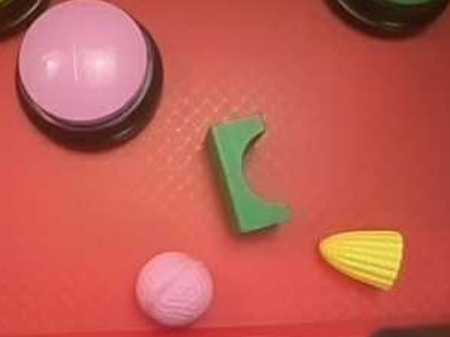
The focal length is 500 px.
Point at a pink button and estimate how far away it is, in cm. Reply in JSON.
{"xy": [84, 66], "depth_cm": 26.6}
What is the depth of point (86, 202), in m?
0.293
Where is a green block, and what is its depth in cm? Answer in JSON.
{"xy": [233, 181], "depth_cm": 26.9}
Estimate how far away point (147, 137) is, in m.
0.297
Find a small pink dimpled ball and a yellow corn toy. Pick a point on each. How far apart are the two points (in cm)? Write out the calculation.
Small pink dimpled ball: pixel (174, 289), depth ~ 25.7 cm
Yellow corn toy: pixel (365, 258), depth ~ 27.0 cm
Difference across the image ~ 10.6 cm
Depth difference = 27.0 - 25.7 = 1.3 cm
Total distance = sqrt(difference across the image**2 + depth difference**2) = sqrt(10.6**2 + 1.3**2) = 10.7 cm
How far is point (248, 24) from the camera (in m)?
0.303
